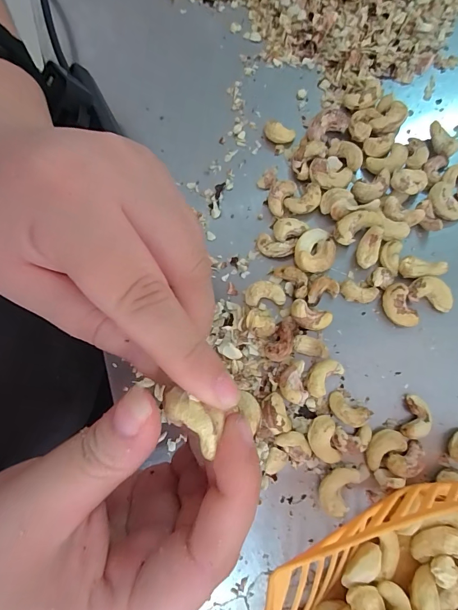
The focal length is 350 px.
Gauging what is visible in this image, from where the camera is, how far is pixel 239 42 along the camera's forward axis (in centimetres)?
25.9

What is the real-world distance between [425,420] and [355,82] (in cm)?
22.4

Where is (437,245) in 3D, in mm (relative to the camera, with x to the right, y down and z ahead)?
(135, -38, 218)

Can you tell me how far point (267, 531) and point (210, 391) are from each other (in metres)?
0.141

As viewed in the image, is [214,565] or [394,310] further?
[394,310]

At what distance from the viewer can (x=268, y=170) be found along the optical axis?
239mm

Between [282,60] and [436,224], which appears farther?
[282,60]

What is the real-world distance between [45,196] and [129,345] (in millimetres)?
47

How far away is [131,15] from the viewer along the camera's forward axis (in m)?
0.274

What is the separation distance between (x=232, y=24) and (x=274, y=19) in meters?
0.032

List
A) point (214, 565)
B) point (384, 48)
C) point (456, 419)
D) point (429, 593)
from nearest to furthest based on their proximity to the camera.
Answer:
point (214, 565), point (429, 593), point (456, 419), point (384, 48)

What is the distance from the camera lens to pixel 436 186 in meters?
0.214

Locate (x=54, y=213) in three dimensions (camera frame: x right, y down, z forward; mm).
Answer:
(-45, -24, 98)

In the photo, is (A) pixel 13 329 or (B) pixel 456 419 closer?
(B) pixel 456 419

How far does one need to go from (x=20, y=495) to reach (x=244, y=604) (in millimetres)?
154

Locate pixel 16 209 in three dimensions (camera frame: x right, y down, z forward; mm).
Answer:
(-56, -25, 101)

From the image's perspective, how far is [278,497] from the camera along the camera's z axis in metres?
0.198

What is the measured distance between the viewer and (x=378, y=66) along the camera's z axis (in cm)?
24.2

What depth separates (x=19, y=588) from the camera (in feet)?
0.327

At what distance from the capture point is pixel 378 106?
23.2 cm

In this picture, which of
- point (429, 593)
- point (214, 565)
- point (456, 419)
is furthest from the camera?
point (456, 419)

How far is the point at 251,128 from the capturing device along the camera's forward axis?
246 mm

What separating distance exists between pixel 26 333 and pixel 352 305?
0.224 metres
